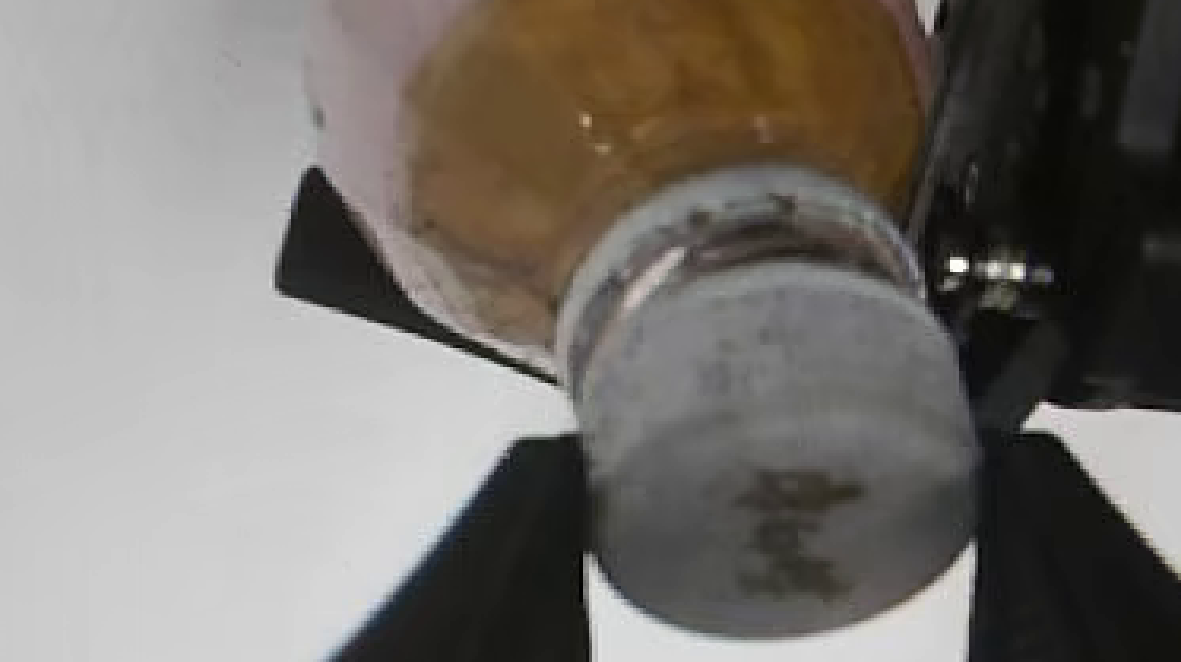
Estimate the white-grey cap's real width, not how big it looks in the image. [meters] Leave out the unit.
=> 0.027
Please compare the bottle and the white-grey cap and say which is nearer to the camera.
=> white-grey cap
